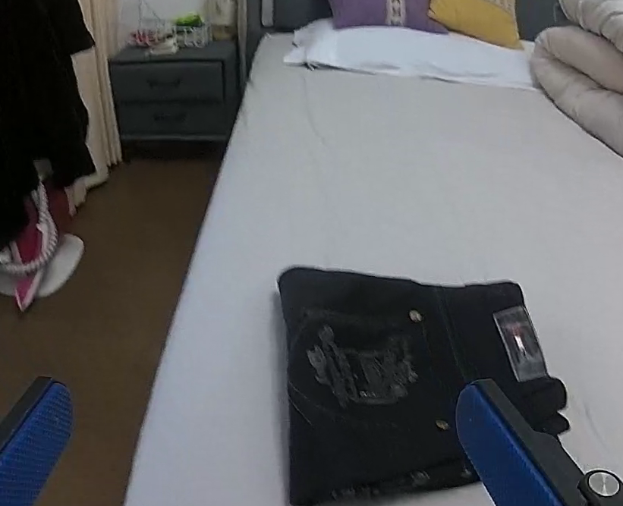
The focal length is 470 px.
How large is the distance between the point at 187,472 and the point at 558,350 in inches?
20.56

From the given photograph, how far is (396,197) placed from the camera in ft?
3.038

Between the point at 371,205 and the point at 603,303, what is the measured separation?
0.471 m

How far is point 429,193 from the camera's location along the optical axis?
0.951 m

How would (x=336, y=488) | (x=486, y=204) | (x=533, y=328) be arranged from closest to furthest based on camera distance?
(x=336, y=488) → (x=533, y=328) → (x=486, y=204)

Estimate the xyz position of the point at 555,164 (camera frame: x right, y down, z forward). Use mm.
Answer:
(671, -241, 1150)

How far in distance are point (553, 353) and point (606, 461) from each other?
185 millimetres

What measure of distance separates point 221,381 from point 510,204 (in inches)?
28.20

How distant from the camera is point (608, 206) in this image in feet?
3.208

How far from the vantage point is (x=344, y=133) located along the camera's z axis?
117.8cm

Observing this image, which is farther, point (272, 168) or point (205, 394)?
point (272, 168)

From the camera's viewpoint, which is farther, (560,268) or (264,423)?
(560,268)

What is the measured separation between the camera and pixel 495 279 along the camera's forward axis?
2.395 ft

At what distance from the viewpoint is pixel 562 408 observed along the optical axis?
0.516 m

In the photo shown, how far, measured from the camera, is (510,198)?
0.963 meters

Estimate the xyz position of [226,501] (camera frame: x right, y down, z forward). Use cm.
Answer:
(-8.0, 24.6, 41.4)

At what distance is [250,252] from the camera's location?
758mm

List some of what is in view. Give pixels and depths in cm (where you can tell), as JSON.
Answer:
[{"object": "dark jeans", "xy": [392, 383]}, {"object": "bed", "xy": [468, 186], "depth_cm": 98.6}, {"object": "nightstand", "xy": [172, 95]}]
